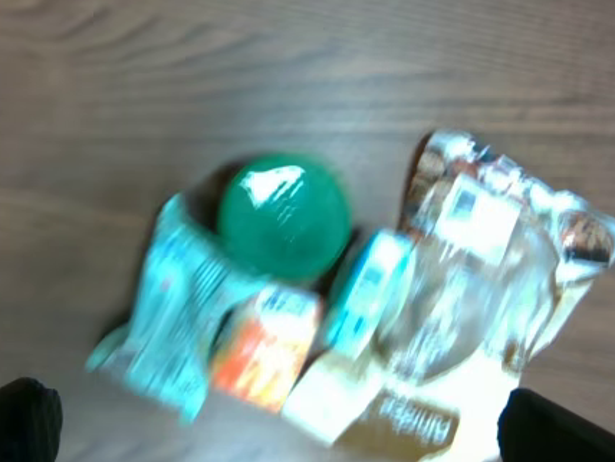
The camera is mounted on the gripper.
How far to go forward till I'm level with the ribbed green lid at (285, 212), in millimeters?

Roughly 141 mm.

